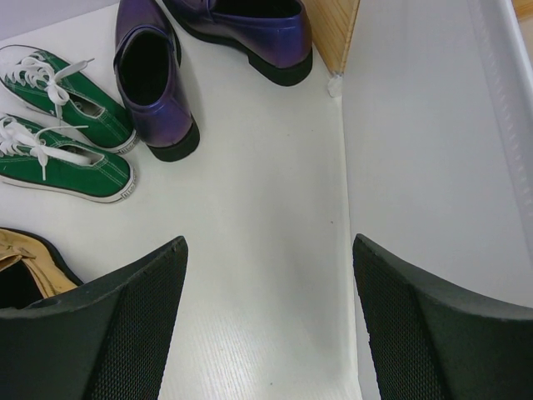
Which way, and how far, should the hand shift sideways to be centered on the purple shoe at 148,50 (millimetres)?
156mm to the left
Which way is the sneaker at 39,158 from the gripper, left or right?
left
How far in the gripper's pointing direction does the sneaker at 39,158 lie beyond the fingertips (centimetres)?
20.2cm
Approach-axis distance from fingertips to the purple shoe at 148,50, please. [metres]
0.337m
